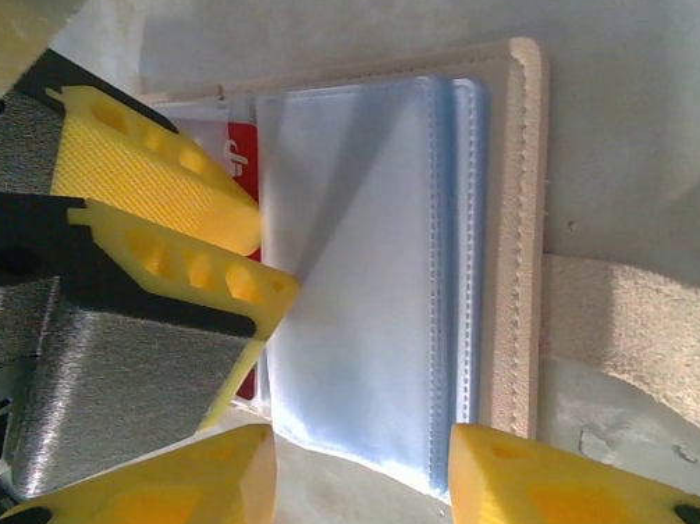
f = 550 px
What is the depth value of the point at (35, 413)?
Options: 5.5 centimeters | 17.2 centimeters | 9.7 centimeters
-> 9.7 centimeters
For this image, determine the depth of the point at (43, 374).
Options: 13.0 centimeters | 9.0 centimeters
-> 9.0 centimeters
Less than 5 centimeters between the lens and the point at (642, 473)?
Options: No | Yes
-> No
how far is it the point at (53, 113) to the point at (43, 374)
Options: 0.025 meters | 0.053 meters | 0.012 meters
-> 0.053 meters
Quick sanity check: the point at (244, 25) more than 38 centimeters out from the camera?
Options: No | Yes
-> No
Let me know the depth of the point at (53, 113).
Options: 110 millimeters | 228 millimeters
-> 110 millimeters
